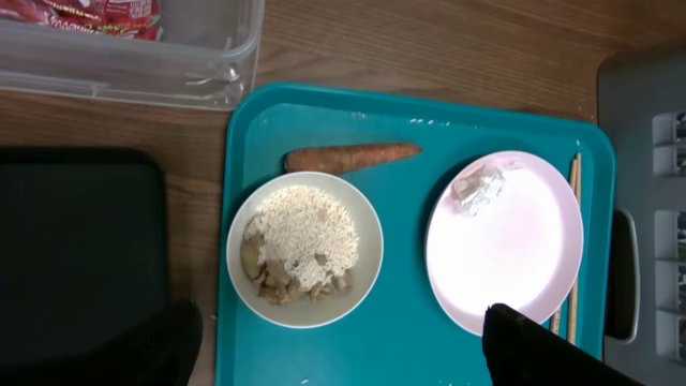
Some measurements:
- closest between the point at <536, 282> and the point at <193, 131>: The point at <193, 131>.
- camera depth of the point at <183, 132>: 0.283 meters.
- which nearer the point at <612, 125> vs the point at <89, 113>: The point at <89, 113>.
